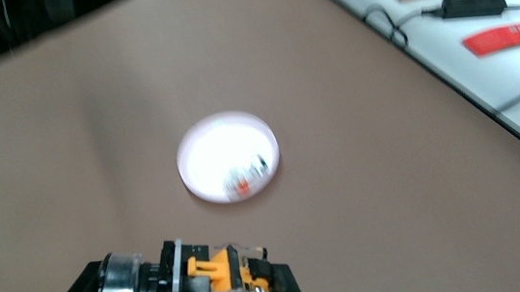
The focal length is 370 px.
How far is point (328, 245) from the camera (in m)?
0.565
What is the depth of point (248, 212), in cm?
62.8
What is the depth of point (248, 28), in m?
0.919
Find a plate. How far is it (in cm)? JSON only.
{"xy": [228, 153], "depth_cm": 69.4}
